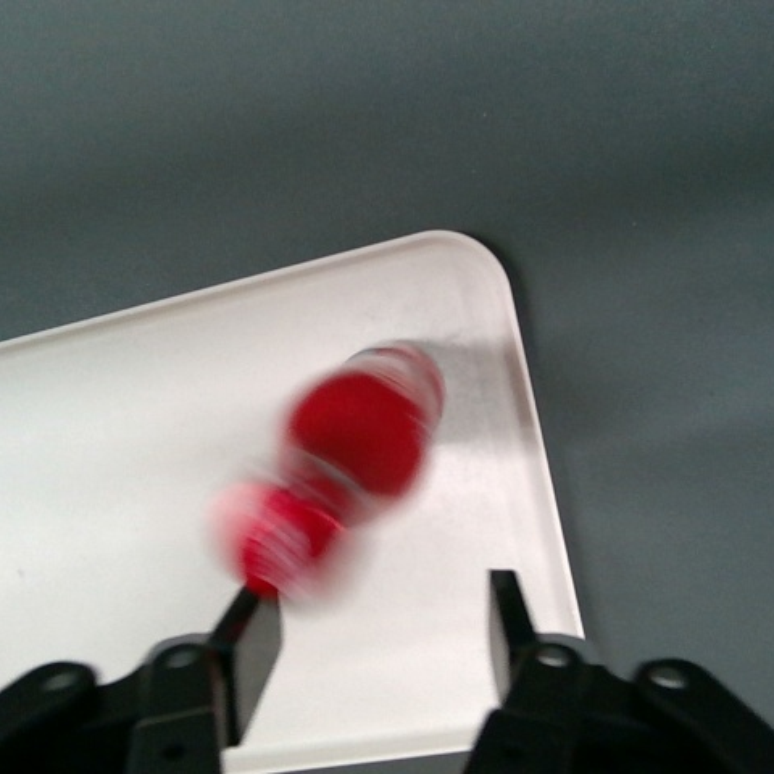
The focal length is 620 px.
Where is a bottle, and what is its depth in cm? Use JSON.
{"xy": [358, 431], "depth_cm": 17.2}
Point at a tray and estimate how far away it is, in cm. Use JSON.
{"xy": [63, 455], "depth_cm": 33.4}
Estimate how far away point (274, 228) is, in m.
0.30
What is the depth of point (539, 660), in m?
0.10
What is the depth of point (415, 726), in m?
0.34
